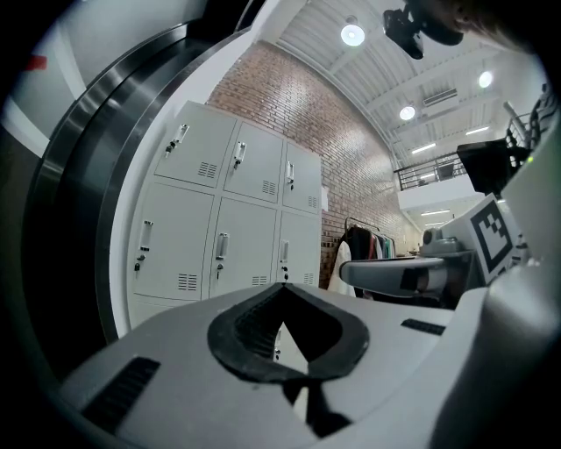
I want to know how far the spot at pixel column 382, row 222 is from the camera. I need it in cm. 253.1 cm.
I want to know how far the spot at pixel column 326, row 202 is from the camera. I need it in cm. 148.3 cm.
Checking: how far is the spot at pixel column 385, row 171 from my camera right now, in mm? 3268 mm.
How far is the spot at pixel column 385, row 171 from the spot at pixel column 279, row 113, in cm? 377.2 cm.
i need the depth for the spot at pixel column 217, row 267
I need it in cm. 46.1 cm.
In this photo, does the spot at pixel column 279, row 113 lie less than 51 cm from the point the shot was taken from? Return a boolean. False
